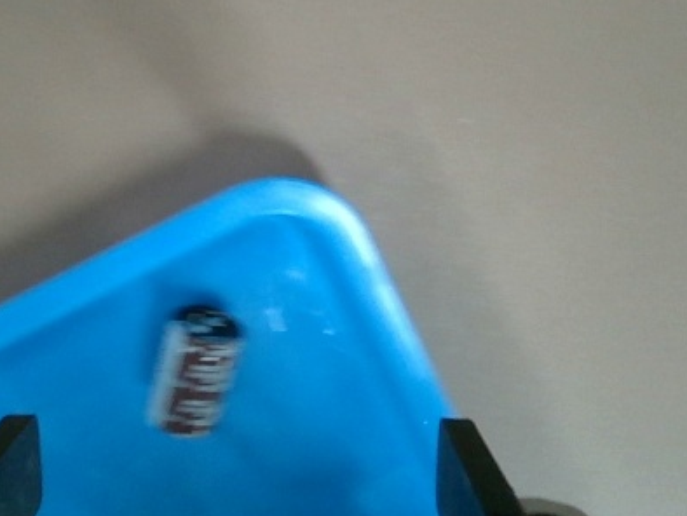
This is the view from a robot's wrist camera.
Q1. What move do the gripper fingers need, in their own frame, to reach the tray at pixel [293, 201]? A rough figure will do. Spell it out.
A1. Right by one centimetre / up by five centimetres / forward by eight centimetres.

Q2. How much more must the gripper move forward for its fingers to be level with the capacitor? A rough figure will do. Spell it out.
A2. Ten centimetres.

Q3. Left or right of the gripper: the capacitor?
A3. Left.

